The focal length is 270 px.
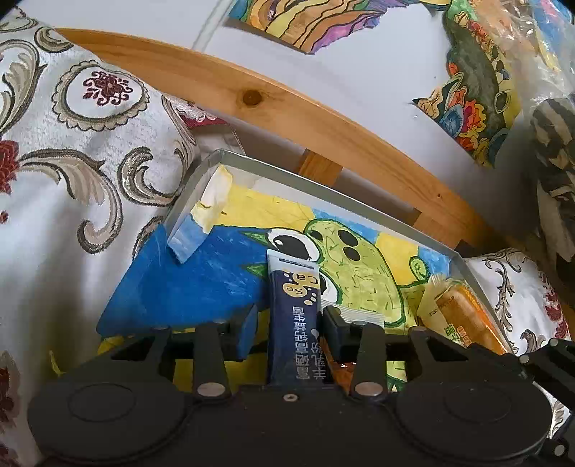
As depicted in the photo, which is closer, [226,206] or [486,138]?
[226,206]

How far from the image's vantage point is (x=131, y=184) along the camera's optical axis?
0.132 meters

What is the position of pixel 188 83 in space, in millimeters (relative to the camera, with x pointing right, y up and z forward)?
(-105, 168, 224)

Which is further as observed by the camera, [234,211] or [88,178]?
[234,211]

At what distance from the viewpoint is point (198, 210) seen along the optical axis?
201 mm

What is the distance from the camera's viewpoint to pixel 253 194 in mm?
266

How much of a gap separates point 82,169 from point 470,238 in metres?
0.515

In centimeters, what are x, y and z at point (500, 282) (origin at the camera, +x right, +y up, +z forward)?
(31.3, -5.2, 30.8)

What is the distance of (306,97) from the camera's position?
0.850 ft

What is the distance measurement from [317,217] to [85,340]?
0.246 m

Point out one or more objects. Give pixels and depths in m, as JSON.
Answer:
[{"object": "upright dark blue sachet", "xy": [295, 309], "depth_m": 0.150}, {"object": "orange packet", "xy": [456, 316], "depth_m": 0.200}, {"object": "wooden rail", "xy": [288, 108], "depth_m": 0.259}, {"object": "metal tray", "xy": [339, 198], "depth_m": 0.291}]

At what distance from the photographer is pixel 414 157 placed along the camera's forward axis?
37.9cm

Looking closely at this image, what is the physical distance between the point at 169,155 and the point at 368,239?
0.740 feet

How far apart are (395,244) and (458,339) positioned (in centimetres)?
14.7

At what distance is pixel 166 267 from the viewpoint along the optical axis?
5.69 inches

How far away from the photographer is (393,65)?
0.301 metres

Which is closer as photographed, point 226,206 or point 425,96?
point 226,206

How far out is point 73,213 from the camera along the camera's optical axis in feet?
0.320
